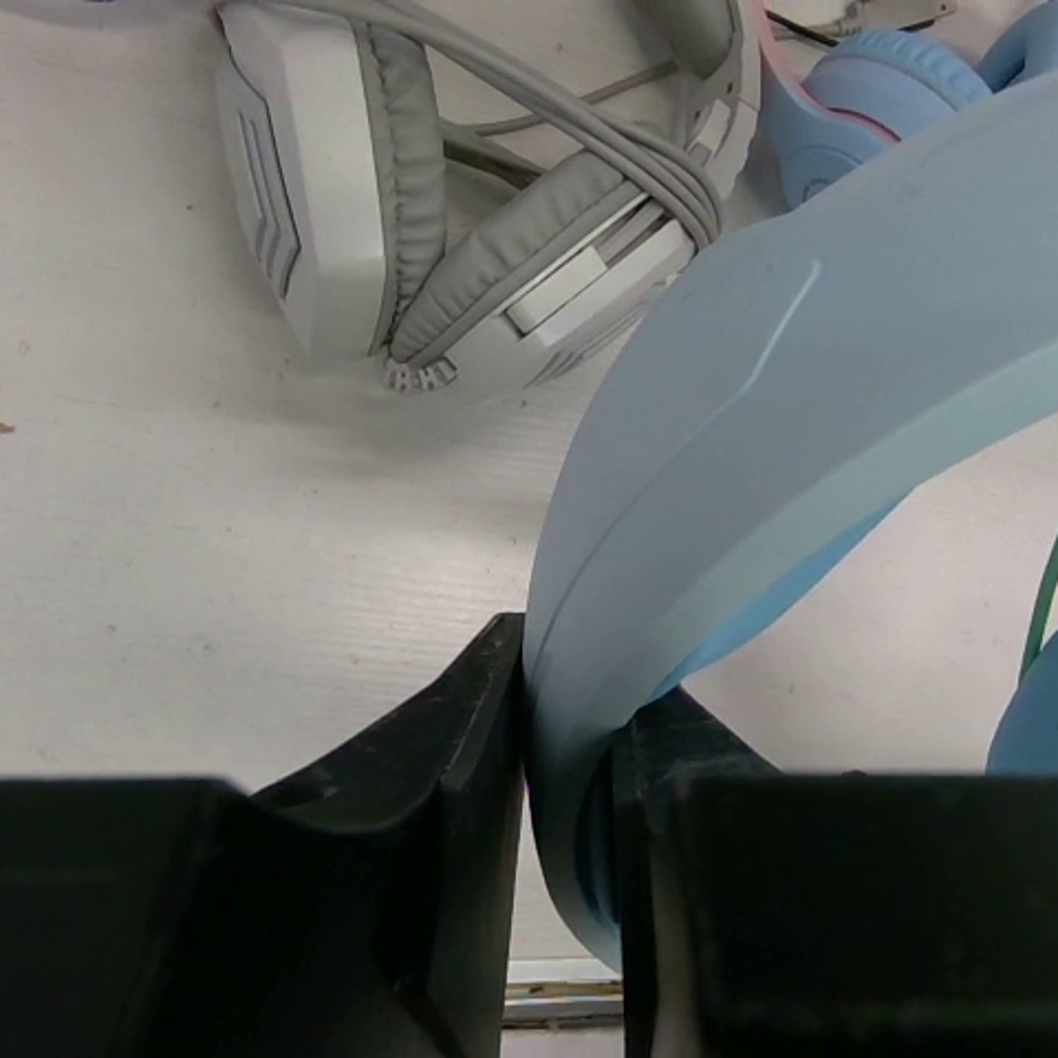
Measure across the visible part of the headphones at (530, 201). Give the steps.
Actual span ≈ 14.8 cm
Endpoints: (236, 201), (719, 201)
Span in the image = 719 - 236 = 483 px
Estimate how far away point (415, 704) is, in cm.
10.1
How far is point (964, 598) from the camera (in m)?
0.428
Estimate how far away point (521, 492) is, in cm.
35.7
